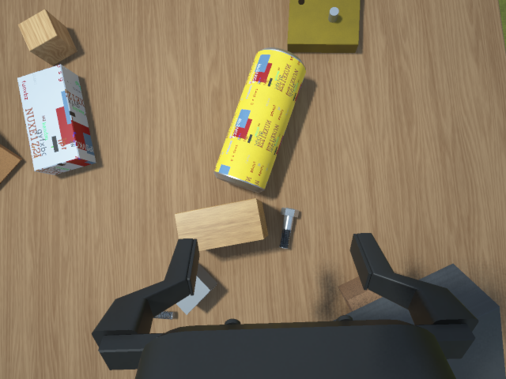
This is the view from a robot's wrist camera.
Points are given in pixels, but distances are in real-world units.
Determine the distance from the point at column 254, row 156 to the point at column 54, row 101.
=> 22.7 cm
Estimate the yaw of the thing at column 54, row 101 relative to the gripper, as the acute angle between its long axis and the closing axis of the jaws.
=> 77°
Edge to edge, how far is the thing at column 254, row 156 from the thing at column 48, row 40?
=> 21.2 cm
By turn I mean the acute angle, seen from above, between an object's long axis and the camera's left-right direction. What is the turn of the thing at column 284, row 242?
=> 80°
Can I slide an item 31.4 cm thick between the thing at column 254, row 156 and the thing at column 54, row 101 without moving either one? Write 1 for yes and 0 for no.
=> 0
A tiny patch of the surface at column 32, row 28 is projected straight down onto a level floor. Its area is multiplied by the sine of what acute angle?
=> 90°
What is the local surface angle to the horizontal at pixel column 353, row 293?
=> 89°
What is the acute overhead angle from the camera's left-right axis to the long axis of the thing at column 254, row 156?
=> 70°
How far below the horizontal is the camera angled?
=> 82°
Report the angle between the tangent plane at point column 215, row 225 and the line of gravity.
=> 90°
